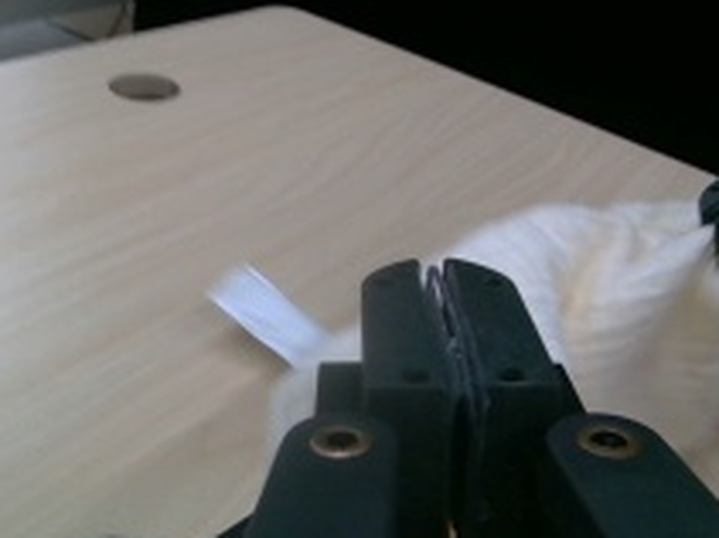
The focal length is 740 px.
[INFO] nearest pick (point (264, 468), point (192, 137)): point (264, 468)
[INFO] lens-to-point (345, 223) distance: 16.7 inches
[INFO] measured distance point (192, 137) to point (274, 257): 5.3 inches
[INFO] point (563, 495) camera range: 2.6 inches
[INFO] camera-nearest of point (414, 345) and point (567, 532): point (567, 532)
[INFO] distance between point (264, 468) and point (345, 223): 7.2 inches
